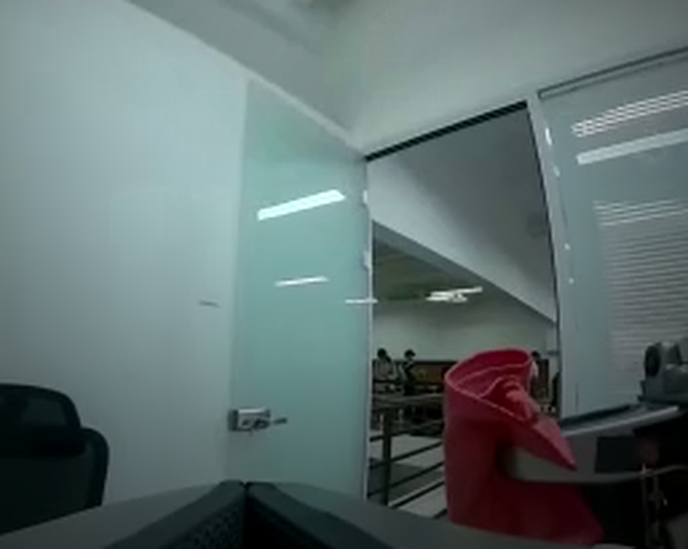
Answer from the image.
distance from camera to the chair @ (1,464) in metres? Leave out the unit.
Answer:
0.69
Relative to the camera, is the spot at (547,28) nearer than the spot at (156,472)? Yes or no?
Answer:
No.
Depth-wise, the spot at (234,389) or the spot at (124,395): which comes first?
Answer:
spot at (124,395)
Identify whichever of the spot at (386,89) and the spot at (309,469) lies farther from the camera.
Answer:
spot at (386,89)
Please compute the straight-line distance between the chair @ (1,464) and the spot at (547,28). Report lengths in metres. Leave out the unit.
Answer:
2.64
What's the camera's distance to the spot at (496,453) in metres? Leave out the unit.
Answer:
0.21
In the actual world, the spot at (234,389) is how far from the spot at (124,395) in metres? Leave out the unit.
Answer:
0.42
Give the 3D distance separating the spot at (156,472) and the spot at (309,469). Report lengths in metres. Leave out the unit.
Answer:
0.69
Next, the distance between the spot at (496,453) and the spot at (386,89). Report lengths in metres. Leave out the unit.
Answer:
2.33
